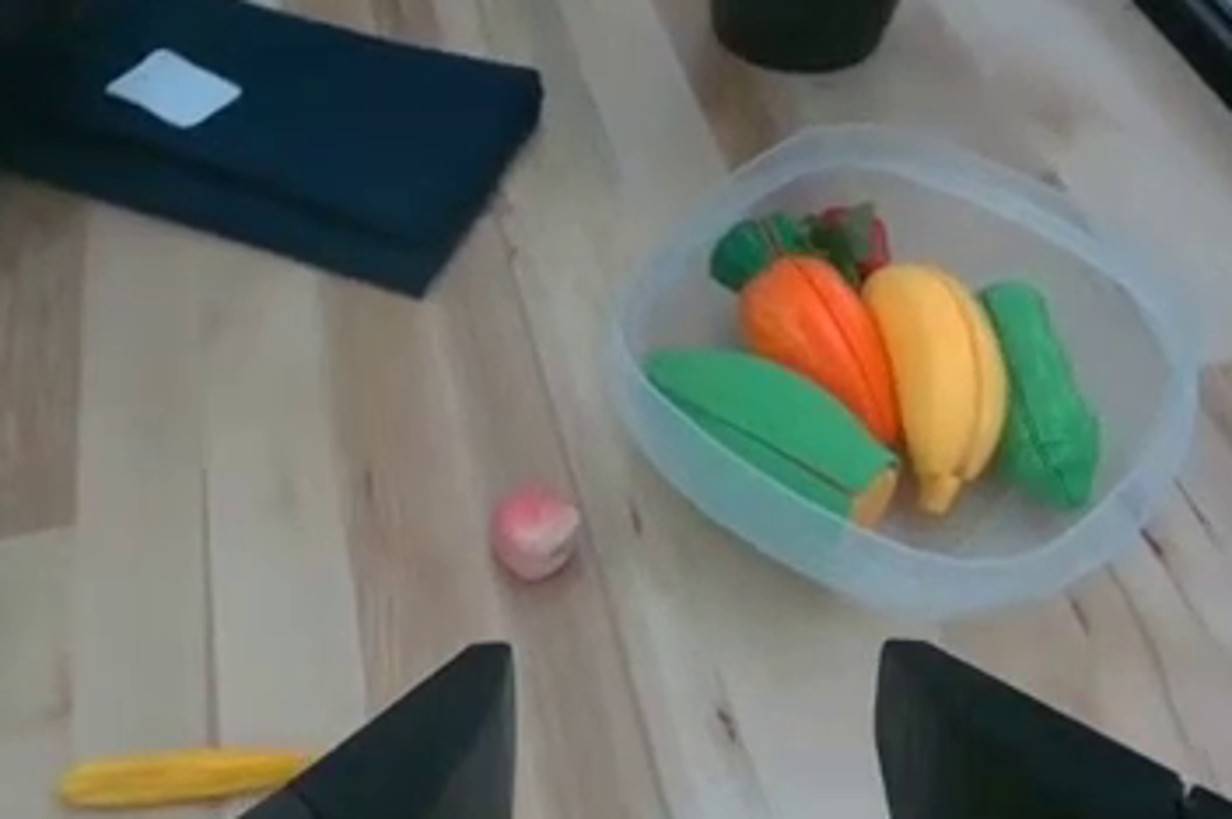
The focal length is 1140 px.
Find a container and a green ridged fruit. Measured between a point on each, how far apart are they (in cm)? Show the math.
Container: at (981, 222), depth ≈ 41.1 cm
Green ridged fruit: at (754, 407), depth ≈ 34.2 cm
Offset across the image ≈ 11.7 cm
Depth offset = 41.1 - 34.2 = 6.9 cm
Distance = √(offset across the image² + depth offset²) = √(11.7² + 6.9²) = 13.6 cm
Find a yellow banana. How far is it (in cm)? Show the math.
Pixel: (932, 323)
Opposite edges: (898, 394), (1003, 367)
Size in the image = √((1003 - 898)² + (394 - 367)²) = 108 px
Real size ≈ 3.5 cm
Depth = focal length · real size / size in the image = 1140 · 3.5 / 108 = 36.9 cm
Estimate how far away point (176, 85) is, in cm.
49.2
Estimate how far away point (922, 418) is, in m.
0.356
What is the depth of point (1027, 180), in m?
0.466
